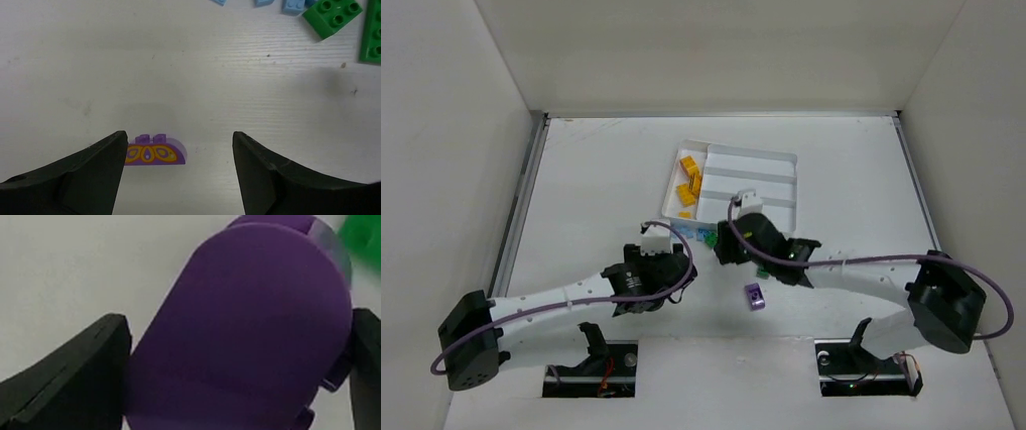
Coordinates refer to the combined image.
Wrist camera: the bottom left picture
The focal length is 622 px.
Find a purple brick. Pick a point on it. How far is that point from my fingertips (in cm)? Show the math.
Where the fingertips would meet: pixel (238, 324), depth ≈ 14.9 cm
Purple brick: pixel (239, 389), depth ≈ 13.5 cm
Forward = object depth - fingertip depth = 13.5 - 14.9 = -1.4 cm
Right of the fingertips ≈ 0.1 cm
Down from the fingertips ≈ 1.2 cm
Distance = sqrt(forward^2 + right^2 + down^2) = sqrt((-1.4)^2 + 0.1^2 + 1.2^2) = 1.8 cm
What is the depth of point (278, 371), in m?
0.13
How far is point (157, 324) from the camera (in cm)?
13.8
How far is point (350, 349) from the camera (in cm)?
13.3
